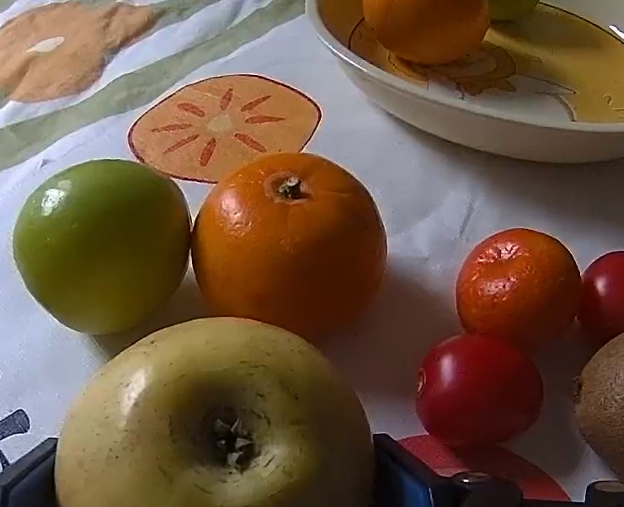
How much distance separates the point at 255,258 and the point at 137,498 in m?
0.082

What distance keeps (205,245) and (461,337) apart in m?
0.075

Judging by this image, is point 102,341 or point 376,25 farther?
point 376,25

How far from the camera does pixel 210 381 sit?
11.1 centimetres

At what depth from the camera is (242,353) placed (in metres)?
0.115

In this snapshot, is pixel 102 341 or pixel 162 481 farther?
pixel 102 341

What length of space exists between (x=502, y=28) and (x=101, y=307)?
0.268 meters

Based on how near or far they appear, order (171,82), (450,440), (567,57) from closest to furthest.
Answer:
(450,440)
(567,57)
(171,82)

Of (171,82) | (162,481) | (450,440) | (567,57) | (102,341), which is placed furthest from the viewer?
(171,82)

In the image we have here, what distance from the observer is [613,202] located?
9.27 inches

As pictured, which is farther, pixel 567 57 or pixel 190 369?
pixel 567 57

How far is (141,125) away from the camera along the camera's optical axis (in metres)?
0.282

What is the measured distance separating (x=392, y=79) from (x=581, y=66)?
13.3cm

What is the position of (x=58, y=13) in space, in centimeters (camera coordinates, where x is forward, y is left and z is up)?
(80.4, 35.0, 35.4)

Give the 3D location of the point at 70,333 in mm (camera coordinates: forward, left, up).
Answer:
(198, 80, -26)

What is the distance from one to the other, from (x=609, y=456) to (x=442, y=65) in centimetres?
20.6

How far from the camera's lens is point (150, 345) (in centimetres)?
11.8

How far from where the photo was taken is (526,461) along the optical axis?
0.164 metres

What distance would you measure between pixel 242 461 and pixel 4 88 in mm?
699

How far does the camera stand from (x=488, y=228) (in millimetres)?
226

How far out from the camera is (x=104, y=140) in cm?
27.7

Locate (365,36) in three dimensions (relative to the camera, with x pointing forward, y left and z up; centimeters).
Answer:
(30.4, -2.9, 10.9)

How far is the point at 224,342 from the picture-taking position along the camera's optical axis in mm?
117
